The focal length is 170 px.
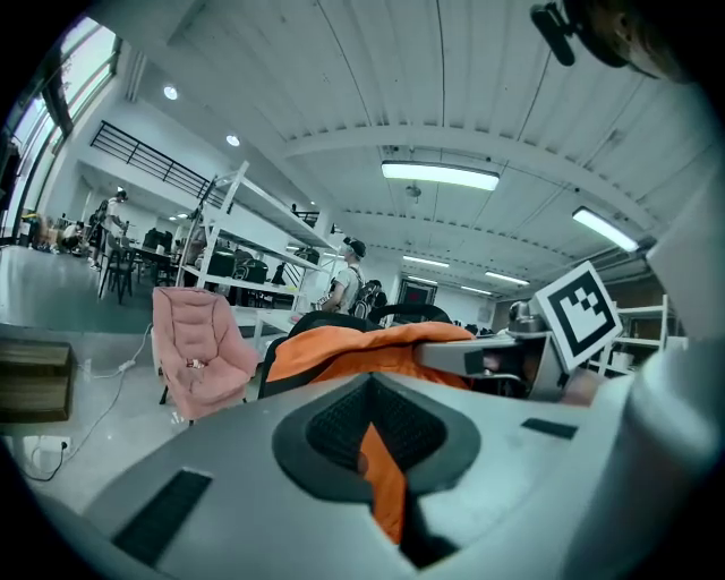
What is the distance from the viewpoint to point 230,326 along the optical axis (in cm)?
115.9

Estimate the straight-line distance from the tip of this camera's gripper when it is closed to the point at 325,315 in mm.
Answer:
462

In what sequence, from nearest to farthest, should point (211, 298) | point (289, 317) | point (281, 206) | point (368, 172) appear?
point (211, 298) < point (281, 206) < point (289, 317) < point (368, 172)

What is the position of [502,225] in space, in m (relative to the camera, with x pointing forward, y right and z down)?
(2.370, 2.340, -1.074)

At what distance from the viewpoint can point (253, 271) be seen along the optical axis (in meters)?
1.60

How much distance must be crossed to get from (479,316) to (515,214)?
13.713ft

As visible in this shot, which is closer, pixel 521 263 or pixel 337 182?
pixel 337 182

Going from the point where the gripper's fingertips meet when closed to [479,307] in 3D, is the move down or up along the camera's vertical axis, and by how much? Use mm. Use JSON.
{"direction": "down", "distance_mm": 593}

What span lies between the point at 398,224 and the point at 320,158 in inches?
81.73

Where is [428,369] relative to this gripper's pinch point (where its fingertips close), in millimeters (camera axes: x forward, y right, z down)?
(57, 60, 34)

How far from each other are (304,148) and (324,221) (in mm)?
1469

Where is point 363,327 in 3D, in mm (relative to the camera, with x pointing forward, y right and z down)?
(532, -8, 125)

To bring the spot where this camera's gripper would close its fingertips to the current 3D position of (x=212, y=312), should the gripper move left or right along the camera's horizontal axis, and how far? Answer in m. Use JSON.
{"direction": "left", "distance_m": 1.240}

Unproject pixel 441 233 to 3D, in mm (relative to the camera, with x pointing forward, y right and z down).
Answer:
(3344, 1596, -1157)

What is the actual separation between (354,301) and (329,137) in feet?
6.18

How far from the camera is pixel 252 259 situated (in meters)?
1.62

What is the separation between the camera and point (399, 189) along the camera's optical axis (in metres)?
2.40

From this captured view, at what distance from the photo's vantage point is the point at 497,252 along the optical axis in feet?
10.58

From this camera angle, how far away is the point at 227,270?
50.24 inches

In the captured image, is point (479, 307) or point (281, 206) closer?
point (281, 206)

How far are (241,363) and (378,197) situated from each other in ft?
9.76

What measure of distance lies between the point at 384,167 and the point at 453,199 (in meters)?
1.32

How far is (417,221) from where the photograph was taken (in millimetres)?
3166

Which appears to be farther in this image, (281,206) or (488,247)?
(488,247)

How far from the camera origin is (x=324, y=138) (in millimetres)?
1582

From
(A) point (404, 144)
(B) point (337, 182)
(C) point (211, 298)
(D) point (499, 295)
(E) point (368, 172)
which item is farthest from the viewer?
(D) point (499, 295)

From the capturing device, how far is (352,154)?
1.88 m
